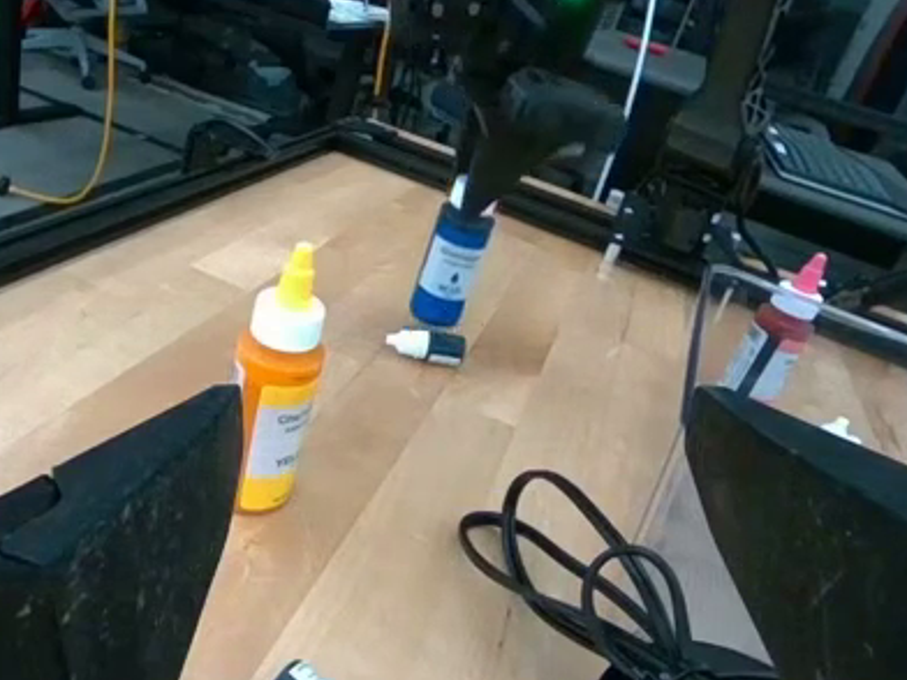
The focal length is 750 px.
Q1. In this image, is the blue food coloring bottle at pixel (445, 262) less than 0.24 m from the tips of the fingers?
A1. no

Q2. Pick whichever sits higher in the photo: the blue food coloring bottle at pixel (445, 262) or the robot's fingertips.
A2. the blue food coloring bottle at pixel (445, 262)

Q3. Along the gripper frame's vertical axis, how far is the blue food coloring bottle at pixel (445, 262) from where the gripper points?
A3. down by 0.089 m

